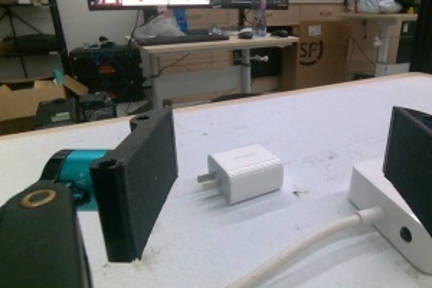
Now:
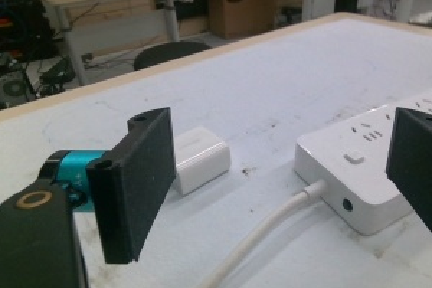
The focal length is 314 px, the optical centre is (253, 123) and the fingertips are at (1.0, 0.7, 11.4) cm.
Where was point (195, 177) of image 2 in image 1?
[245, 187]
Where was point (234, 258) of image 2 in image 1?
[272, 264]
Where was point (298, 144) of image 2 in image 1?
[355, 169]
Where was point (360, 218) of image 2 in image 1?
[420, 252]
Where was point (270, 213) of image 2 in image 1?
[315, 230]
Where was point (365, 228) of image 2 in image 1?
[425, 265]
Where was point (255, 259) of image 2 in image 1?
[295, 274]
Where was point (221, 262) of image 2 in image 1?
[257, 266]
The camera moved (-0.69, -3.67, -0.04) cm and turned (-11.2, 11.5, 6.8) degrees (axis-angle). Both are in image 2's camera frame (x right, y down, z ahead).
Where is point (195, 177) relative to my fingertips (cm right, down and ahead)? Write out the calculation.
In image 1: (245, 187)
Lens distortion: small
With the camera's turn undone = (245, 187) rotated by (11.2, -11.5, -6.8) degrees = (186, 130)
Shift in y = 130 - 177 = -47 px
Pixels from centre = 130 - 123 = 7 px
Depth = (focal length × move down - pixels from centre × move ahead) / shift = (314 × (-3.67) - 7 × (-0.04)) / (-47) = (-1152.38 - (-0.28)) / (-47) = -1152.1 / (-47) = 24.5 cm
Right of the camera = (x - centre x) × depth / focal length = (195 - 253) × 24.5 / 314 = -4.5 cm
Down from the camera = (y - centre y) × depth / focal length = (177 - 123) × 24.5 / 314 = 4.2 cm
From the fingertips = (right, down, depth) - fingertips = (-4.5, 4.2, 24.5) - (1.0, 0.7, 11.4) = (-5.5, 3.5, 13.1) cm
Is that point where the fingertips would close? no
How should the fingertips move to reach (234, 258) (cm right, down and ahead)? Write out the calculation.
In image 1: (272, 264)
Lens distortion: small
With the camera's turn undone = (272, 264) rotated by (11.2, -11.5, -6.8) degrees = (222, 196)
Shift in y = 196 - 258 = -62 px
Pixels from centre = 196 - 123 = 73 px
Depth = (focal length × move down - pixels from centre × move ahead) / shift = (314 × (-3.67) - 73 × (-0.04)) / (-62) = (-1152.38 - (-2.92)) / (-62) = -1149.46 / (-62) = 18.5 cm
Right of the camera = (x - centre x) × depth / focal length = (234 - 253) × 18.5 / 314 = -1.1 cm
Down from the camera = (y - centre y) × depth / focal length = (258 - 123) × 18.5 / 314 = 8.0 cm
From the fingertips = (right, down, depth) - fingertips = (-1.1, 8.0, 18.5) - (1.0, 0.7, 11.4) = (-2.1, 7.3, 7.1) cm
Is that point where the fingertips would close? no
